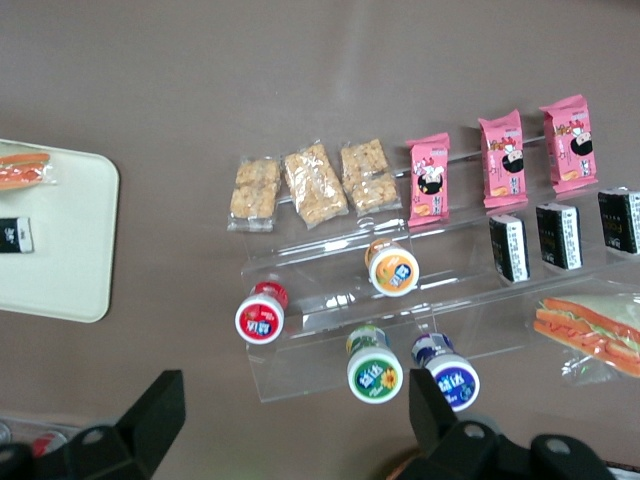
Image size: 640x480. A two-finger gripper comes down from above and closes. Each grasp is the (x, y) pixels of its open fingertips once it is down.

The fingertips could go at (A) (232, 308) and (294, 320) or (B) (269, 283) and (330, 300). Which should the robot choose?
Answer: A

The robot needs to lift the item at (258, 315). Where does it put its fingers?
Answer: [[235, 299], [292, 326]]

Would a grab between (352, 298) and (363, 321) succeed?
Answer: No

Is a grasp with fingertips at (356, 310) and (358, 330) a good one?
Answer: No

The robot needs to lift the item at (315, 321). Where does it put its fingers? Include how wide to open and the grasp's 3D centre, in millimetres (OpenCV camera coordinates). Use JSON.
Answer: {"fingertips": [[310, 309], [338, 333]], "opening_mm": 58, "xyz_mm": [0, 127, 608]}

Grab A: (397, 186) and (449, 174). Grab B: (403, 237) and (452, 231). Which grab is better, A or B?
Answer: A

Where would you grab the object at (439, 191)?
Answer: [[397, 185], [449, 179]]

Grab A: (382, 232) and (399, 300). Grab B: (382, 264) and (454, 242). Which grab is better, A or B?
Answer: A

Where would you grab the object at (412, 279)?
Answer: [[364, 285], [416, 248]]

